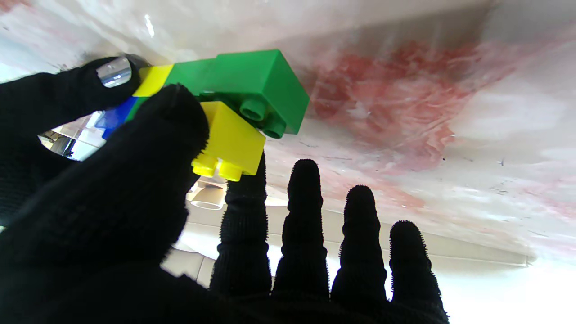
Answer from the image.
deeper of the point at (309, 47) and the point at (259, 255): the point at (259, 255)
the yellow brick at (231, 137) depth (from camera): 10.2 cm
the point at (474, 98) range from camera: 9.5 cm
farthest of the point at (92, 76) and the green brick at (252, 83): the point at (92, 76)
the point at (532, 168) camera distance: 12.9 cm
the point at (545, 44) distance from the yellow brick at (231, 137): 10.4 cm
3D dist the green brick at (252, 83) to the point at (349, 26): 3.9 cm
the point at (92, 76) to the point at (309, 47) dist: 11.1 cm
